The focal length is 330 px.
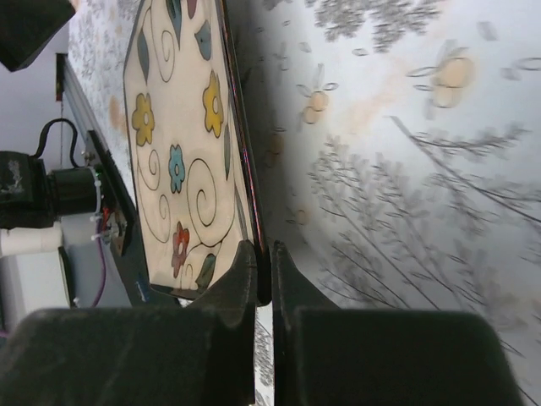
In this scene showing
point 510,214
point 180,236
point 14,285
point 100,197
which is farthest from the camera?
point 14,285

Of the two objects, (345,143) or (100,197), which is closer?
(345,143)

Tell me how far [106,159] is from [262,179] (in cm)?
33.9

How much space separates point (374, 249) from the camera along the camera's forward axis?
143mm

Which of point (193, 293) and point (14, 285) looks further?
point (14, 285)

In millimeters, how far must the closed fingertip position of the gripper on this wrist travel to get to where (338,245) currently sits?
35

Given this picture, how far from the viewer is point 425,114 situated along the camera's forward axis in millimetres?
120

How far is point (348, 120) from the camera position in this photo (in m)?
0.15

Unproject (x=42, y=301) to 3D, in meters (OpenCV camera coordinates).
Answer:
(-1.577, 0.655, 2.270)

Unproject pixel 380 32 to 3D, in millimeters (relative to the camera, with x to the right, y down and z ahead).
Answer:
(43, -68, 129)

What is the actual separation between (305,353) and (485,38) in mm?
117

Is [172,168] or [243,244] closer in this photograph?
[243,244]

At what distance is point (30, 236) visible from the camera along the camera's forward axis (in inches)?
31.86

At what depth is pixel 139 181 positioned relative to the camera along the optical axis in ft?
0.98

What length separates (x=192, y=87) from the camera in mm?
193

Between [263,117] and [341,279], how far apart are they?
0.322 ft

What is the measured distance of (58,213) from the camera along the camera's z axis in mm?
413

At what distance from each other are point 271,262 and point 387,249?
0.06 metres

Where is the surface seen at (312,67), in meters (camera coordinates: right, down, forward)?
(0.020, -0.066, 0.158)

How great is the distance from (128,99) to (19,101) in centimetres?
45.8

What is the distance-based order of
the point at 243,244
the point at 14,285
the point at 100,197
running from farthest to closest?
1. the point at 14,285
2. the point at 100,197
3. the point at 243,244

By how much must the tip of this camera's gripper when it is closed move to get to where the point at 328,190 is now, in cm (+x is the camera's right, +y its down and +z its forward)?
(2.9, -2.7, 1.0)

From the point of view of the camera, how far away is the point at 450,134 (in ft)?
0.38

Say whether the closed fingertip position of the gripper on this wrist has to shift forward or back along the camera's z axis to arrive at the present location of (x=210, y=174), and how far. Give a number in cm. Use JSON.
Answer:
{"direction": "forward", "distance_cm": 3.5}

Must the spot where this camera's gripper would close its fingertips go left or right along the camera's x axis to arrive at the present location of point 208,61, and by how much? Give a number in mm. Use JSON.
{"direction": "left", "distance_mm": 30}

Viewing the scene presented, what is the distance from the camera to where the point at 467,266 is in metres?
0.12
